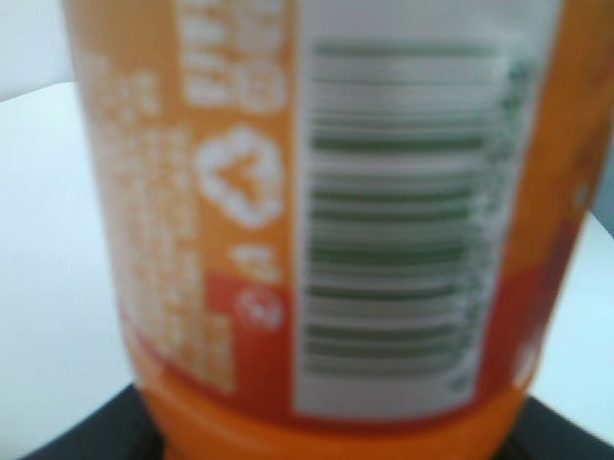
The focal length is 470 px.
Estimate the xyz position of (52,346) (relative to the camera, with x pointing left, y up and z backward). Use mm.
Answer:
(112, -58, -210)

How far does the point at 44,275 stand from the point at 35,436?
10.5cm

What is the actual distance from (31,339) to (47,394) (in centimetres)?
3.6

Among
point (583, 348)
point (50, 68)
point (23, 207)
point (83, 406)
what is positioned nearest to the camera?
point (83, 406)

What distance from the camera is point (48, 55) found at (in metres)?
0.606

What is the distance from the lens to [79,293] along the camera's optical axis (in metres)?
0.242

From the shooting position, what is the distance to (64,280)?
0.251 metres

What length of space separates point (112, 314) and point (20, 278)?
0.203ft

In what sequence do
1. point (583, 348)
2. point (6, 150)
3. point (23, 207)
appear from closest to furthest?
point (583, 348) → point (23, 207) → point (6, 150)

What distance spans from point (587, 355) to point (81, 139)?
1.389 ft

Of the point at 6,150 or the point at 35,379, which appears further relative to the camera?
the point at 6,150

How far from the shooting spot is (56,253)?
0.895ft

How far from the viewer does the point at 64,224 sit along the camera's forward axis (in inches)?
11.86

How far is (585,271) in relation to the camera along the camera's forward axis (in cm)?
28.7

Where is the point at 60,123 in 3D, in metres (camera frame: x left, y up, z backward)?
(0.244, 0.091, -0.472)

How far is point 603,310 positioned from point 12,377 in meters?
0.287

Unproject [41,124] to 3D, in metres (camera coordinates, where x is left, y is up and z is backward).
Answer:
(0.259, 0.088, -0.465)

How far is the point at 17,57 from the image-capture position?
1.890 feet

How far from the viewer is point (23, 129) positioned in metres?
0.448

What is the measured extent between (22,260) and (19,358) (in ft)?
0.267

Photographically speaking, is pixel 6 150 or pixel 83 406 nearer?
pixel 83 406

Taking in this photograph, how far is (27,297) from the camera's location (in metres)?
0.237
